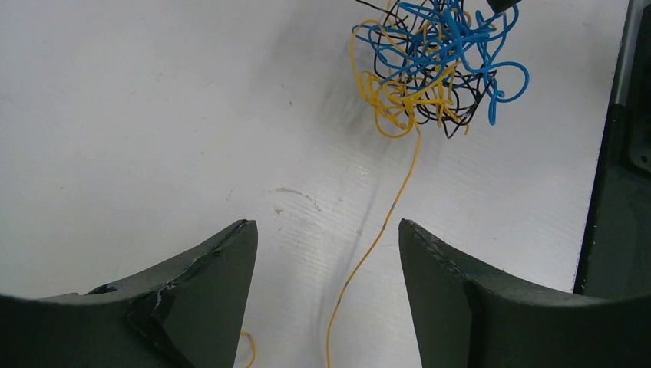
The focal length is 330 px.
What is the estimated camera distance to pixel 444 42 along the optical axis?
19.9 centimetres

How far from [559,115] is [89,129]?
1.233 feet

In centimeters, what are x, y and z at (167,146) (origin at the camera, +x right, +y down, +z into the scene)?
(-11.4, -2.9, 23.2)

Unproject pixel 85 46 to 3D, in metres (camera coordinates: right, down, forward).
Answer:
(-0.179, -0.103, 0.240)

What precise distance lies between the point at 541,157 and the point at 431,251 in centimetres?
23.3

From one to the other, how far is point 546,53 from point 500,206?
16.3 centimetres

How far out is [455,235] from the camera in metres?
0.250

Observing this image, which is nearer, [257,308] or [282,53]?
[257,308]

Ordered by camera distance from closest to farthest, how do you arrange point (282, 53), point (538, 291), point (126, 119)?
point (538, 291) → point (126, 119) → point (282, 53)

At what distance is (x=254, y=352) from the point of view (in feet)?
0.684

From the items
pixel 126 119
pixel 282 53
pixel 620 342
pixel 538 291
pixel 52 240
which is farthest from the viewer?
pixel 282 53

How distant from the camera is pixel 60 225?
209 mm

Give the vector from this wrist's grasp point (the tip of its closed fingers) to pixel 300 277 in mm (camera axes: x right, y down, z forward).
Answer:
(-18, 42, 75)

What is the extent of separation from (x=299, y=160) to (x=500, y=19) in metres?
0.238

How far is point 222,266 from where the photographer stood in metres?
0.105

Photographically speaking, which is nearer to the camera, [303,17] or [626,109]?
[303,17]

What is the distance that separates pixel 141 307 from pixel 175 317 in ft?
0.048

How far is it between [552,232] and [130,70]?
0.345 meters

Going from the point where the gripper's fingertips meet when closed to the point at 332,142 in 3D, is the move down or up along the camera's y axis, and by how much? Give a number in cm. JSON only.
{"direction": "up", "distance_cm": 5.2}

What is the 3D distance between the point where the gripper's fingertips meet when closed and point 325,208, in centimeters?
9.0

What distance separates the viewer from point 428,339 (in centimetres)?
10.5

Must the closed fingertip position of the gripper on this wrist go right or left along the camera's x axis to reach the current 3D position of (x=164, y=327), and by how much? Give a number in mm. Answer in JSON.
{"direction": "left", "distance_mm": 33}

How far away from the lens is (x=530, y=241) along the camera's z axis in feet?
0.846

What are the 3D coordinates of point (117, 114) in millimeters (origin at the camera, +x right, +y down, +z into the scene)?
(-150, -51, 232)

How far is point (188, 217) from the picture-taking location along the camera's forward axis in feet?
0.730

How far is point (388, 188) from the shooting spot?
0.250 m
